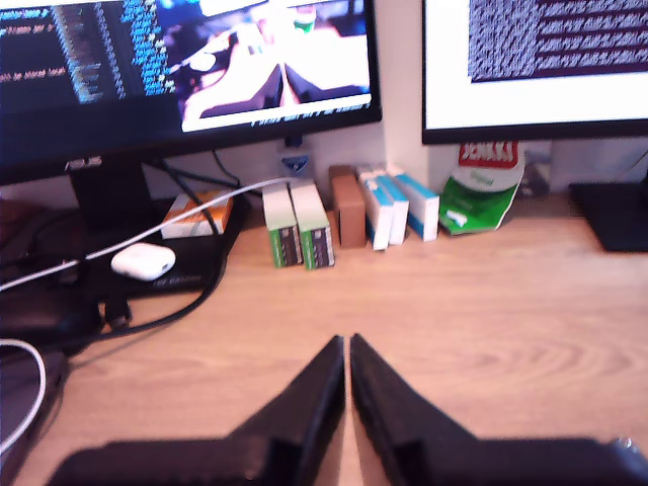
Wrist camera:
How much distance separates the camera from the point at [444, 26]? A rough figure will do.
44 centimetres
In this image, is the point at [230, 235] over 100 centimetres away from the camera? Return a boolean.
False
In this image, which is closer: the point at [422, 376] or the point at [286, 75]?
The point at [422, 376]
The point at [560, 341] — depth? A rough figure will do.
35 centimetres
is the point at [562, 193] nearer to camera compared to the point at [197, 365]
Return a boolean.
False
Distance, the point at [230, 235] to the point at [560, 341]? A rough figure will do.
38 centimetres
